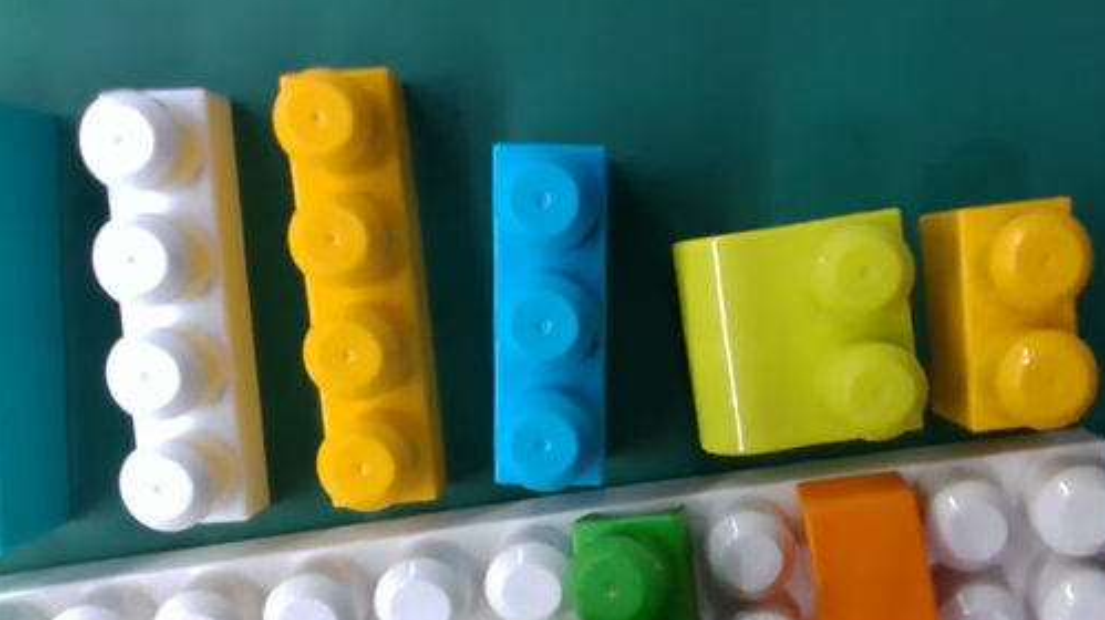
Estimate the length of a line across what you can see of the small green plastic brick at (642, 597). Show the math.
True size ≈ 3.6 cm
Edge pixels: (573, 604), (695, 593)
Apparent size = √((695 - 573)² + (604 - 593)²) = 122 px
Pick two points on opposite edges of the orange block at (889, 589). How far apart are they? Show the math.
True size ≈ 3.2 cm
Edge pixels: (819, 600), (930, 583)
Apparent size = √((930 - 819)² + (600 - 583)²) = 112 px
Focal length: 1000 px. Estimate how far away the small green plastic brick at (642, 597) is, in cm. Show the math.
Depth = focal length × true size / apparent size = 1000 × 3.6 / 122 = 29.5 cm
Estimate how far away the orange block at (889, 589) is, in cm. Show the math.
Depth = focal length × true size / apparent size = 1000 × 3.2 / 112 = 28.6 cm
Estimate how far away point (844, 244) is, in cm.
26.2
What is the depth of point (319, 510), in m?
0.33
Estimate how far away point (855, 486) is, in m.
0.30
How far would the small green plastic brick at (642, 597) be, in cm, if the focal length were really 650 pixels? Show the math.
Depth = focal length × true size / apparent size = 650 × 3.6 / 122 = 19.2 cm
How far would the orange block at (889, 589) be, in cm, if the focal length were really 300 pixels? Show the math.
Depth = focal length × true size / apparent size = 300 × 3.2 / 112 = 8.6 cm
